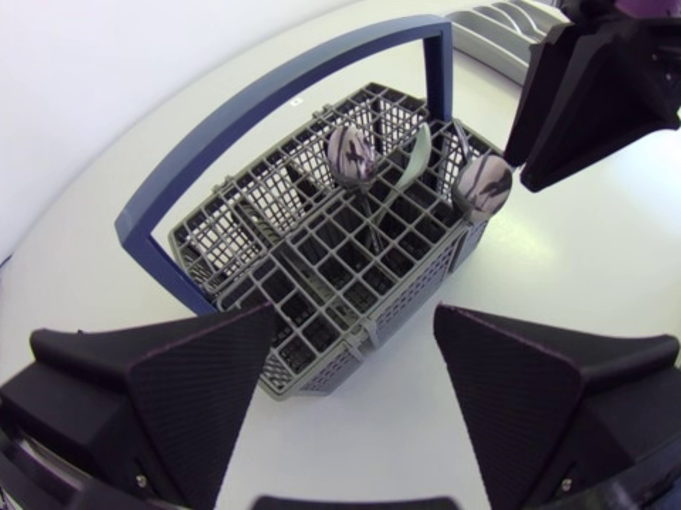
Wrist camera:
- Quick sanity check: the surface at 176,53 more than 0.3m out from the camera?
- yep
- Quick sanity check: the surface at 300,384 more than 0.069m out from the camera?
- yep
- Quick sanity check: the surface at 441,210 more than 0.1m out from the camera?
- yep
- Quick sanity check: the surface at 156,114 more than 1m out from the camera?
- nope
- Quick sanity check: the surface at 124,123 more than 1.1m out from the camera?
- nope
